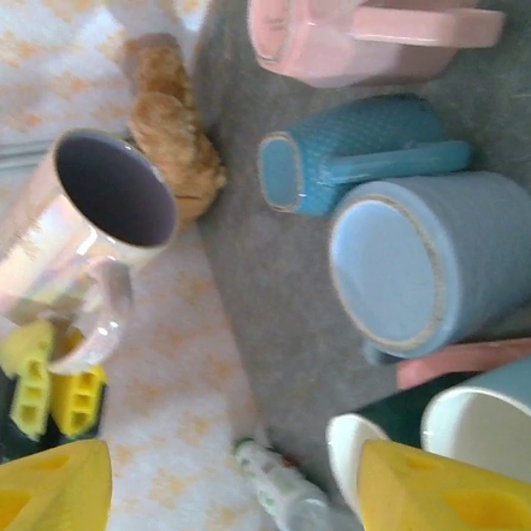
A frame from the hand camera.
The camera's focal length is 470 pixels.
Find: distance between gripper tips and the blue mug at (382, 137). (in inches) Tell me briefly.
9.7 inches in a straight line.
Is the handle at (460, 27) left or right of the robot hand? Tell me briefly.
Right for the handle at (460, 27).
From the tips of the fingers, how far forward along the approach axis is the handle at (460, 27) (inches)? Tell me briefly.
Approx. 7.4 inches.
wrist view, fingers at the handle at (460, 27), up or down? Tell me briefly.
Up, toward the handle at (460, 27).
